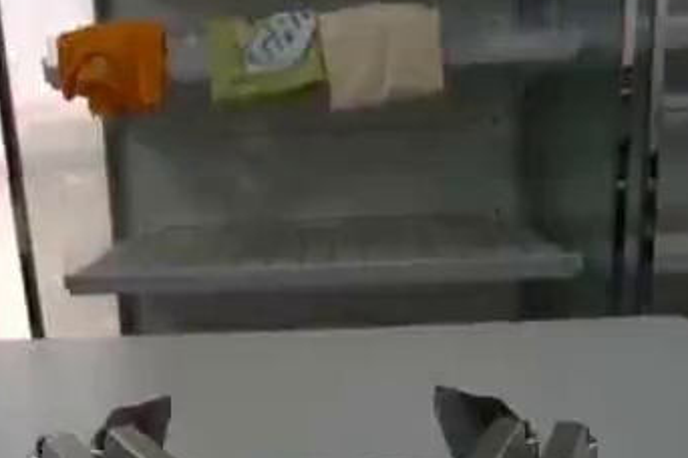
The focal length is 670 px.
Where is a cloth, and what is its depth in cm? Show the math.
Pixel: (379, 37)
Edges: (324, 62), (439, 45)
Span in pixels = √((439 − 324)² + (62 − 45)²) = 116 px
Physical span ≈ 18.9 cm
Depth = focal length × physical span / span in pixels = 670 × 18.9 / 116 = 109.2 cm
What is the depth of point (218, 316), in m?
1.565
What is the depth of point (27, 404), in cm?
50.9
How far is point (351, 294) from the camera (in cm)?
152.6
